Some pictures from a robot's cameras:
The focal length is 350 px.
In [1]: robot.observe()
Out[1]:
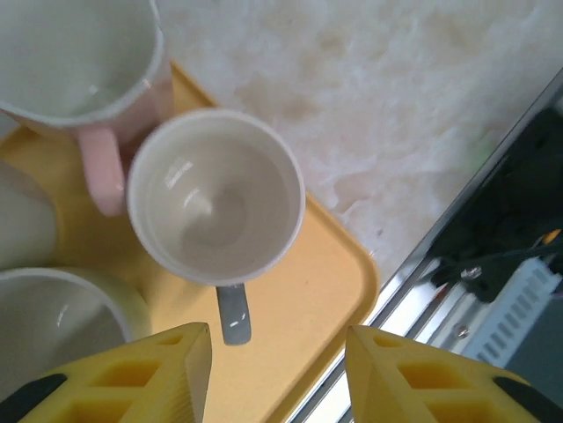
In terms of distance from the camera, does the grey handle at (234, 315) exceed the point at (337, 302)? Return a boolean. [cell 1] false
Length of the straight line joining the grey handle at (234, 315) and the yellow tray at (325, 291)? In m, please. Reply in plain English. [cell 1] 0.113 metres
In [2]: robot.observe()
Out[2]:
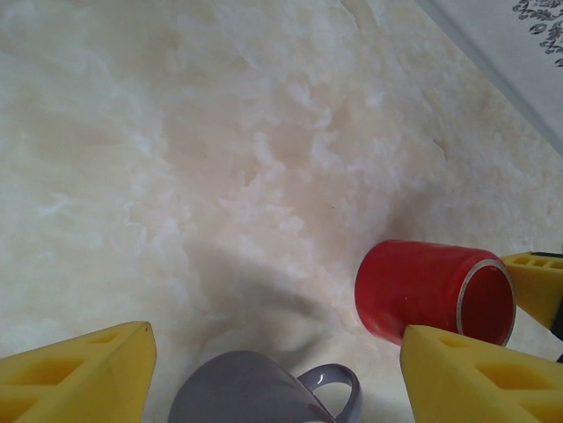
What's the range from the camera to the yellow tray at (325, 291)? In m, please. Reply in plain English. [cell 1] 0.266 metres or so.
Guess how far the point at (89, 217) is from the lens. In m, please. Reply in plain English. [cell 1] It's roughly 0.237 metres from the lens.
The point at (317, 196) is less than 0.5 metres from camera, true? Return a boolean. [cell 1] true
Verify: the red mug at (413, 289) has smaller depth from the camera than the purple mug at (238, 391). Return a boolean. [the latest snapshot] false
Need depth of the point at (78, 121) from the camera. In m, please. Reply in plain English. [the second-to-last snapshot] Depth: 0.143 metres.
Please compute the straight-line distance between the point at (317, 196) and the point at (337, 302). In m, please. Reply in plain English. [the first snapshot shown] Roughly 0.083 metres in a straight line.
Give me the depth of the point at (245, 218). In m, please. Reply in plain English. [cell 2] It's about 0.244 metres away.
